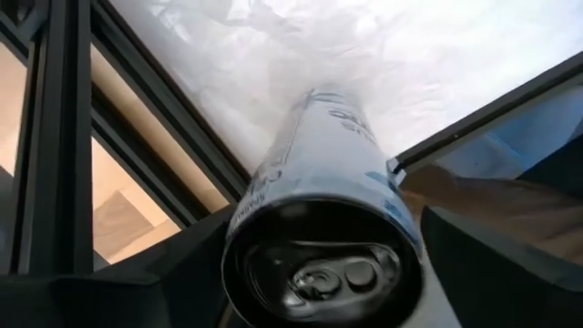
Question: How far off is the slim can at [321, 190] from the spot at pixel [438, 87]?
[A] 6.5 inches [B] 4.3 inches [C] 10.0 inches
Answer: A

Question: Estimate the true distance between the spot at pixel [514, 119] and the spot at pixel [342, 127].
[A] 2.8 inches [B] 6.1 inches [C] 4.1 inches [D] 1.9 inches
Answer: B

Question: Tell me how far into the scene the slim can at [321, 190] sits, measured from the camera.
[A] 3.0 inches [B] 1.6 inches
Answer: A

